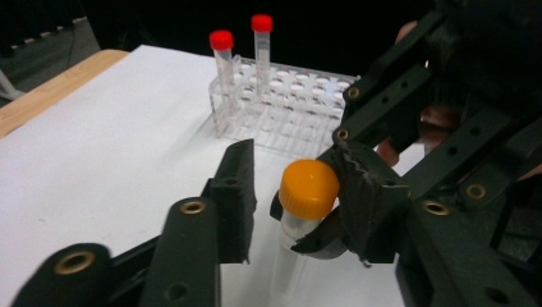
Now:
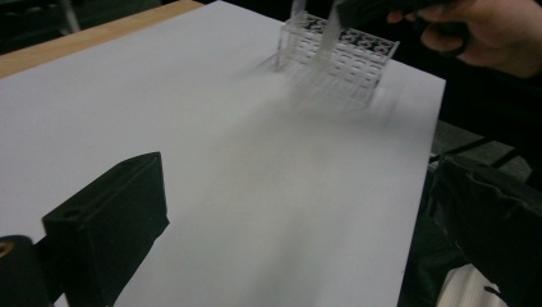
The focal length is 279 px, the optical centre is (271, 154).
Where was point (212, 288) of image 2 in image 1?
out of view
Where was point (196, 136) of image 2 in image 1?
hidden
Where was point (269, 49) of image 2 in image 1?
[205, 105]
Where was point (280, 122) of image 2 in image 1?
hidden
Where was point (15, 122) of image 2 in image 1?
out of view
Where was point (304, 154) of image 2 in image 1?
[263, 276]
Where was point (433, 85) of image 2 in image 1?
hidden
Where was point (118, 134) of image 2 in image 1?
out of view
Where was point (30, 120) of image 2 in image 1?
out of view
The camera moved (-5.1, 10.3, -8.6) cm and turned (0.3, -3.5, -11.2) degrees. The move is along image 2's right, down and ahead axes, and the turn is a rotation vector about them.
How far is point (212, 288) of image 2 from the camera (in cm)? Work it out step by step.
Same point in image 1: out of view, so can't triangulate
Depth by eye ~ 20.8 cm
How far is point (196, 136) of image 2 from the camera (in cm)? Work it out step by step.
Same point in image 1: hidden, so can't triangulate
Depth by eye ~ 31.9 cm
